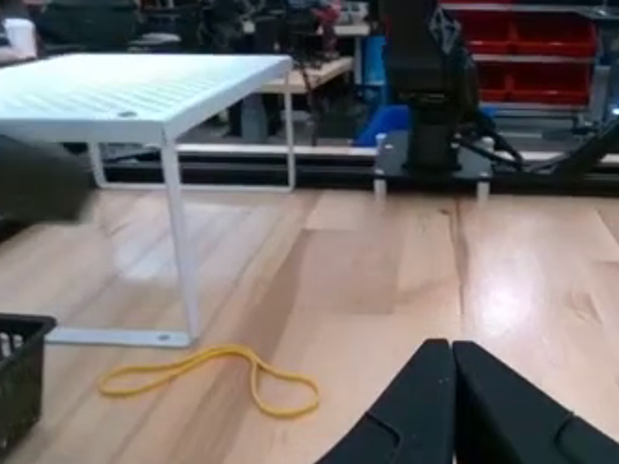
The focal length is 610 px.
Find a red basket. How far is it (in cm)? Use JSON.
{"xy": [552, 34], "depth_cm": 345.3}
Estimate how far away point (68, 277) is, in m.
0.455
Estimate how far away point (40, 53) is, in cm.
218.1
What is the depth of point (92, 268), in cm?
46.9
